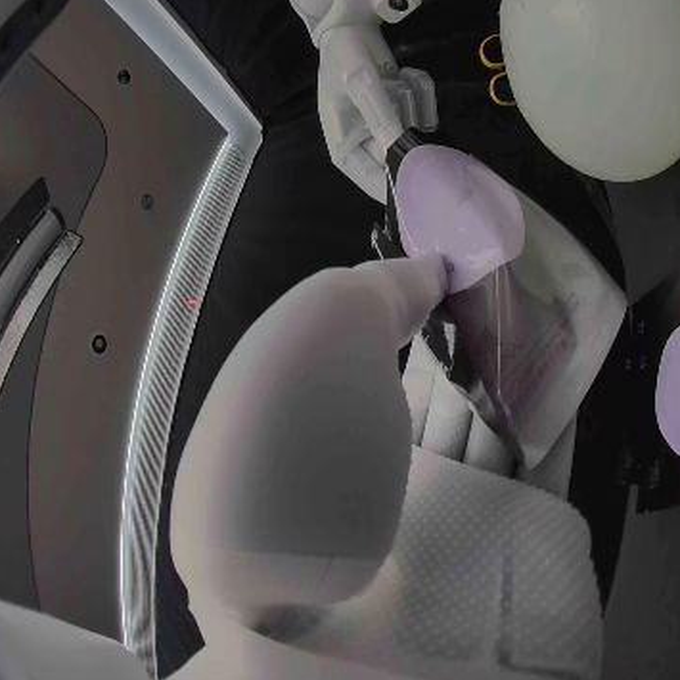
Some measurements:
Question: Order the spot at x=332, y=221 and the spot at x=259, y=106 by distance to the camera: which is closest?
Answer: The spot at x=332, y=221.

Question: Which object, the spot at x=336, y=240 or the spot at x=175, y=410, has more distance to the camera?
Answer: The spot at x=175, y=410.

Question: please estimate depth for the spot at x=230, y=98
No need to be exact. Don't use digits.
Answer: One hundred twenty-eight centimetres.

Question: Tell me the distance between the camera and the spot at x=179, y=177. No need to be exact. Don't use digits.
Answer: One hundred fifteen centimetres.

